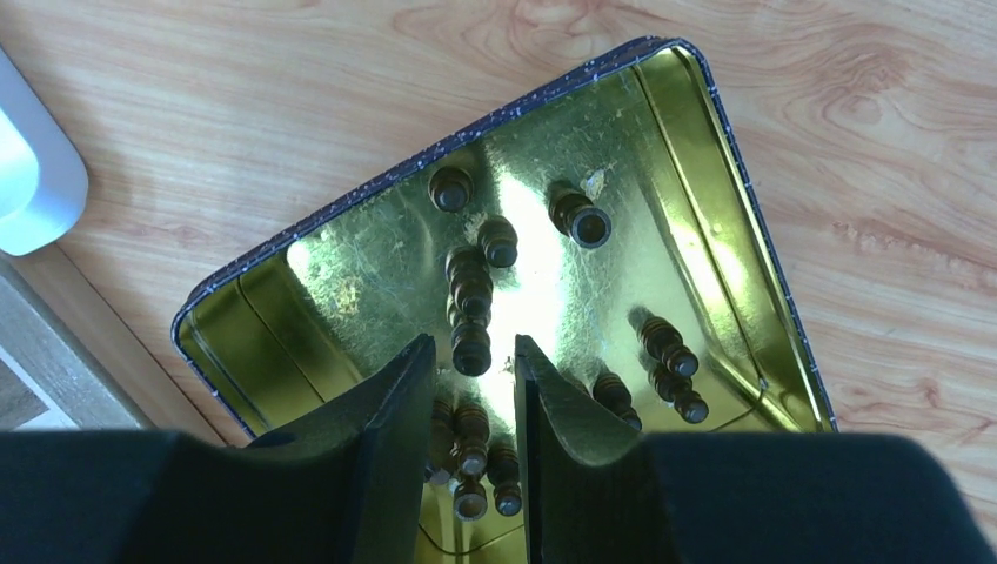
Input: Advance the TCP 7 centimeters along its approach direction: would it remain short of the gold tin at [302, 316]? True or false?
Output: False
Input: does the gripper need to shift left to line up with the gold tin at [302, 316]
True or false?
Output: True
